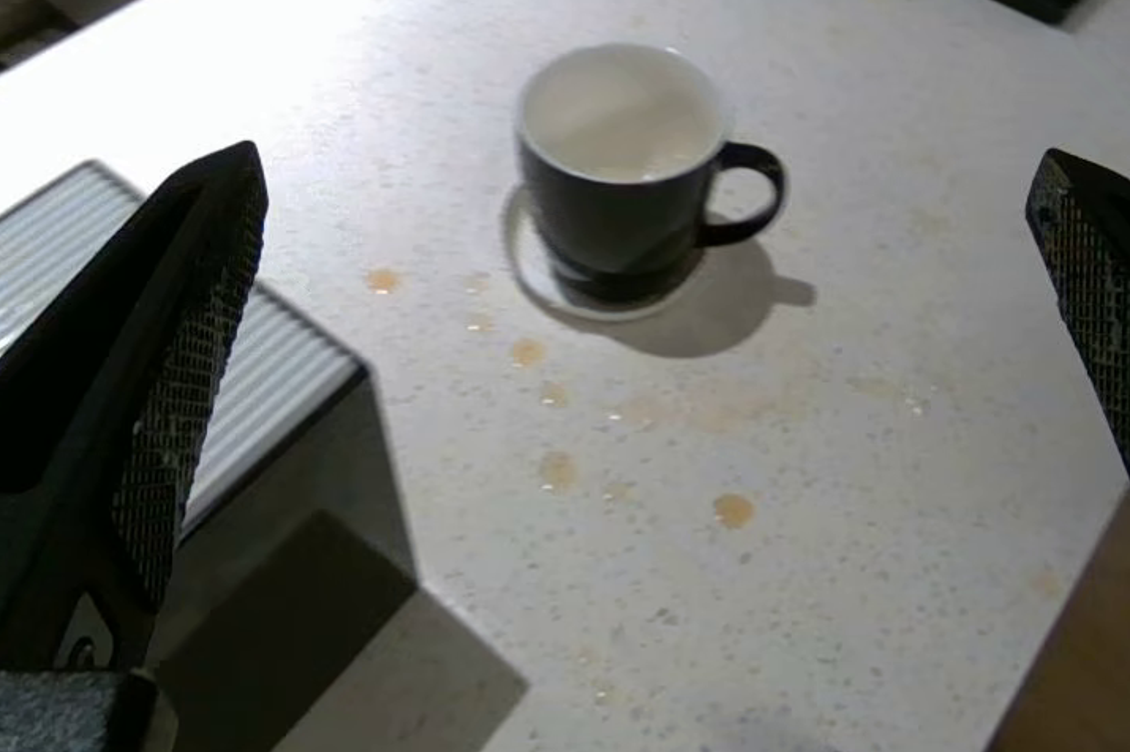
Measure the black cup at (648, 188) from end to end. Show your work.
Physical size ≈ 11.3 cm
Opposite edges: (562, 56), (696, 262)
Size in the image = √((696 − 562)² + (262 − 56)²) = 246 px
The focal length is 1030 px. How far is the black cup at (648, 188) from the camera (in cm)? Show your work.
Depth = focal length × physical size ÷ size in the image = 1030 × 11.3 ÷ 246 = 47.3 cm
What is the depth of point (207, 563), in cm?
26.8
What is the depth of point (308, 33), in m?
0.619
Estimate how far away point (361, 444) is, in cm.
30.6
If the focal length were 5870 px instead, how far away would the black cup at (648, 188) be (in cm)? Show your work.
Depth = focal length × physical size ÷ size in the image = 5870 × 11.3 ÷ 246 = 269.6 cm
